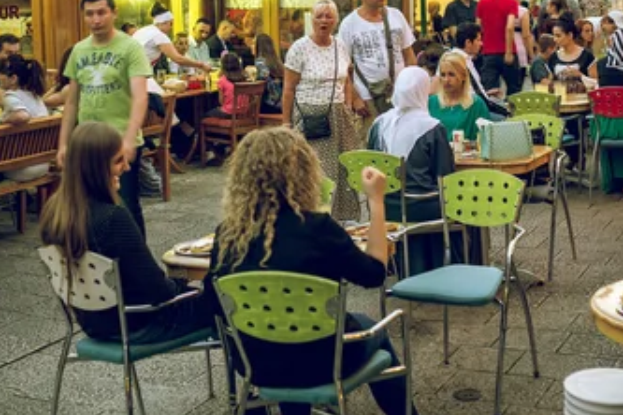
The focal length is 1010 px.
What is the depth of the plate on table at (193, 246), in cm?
456.2
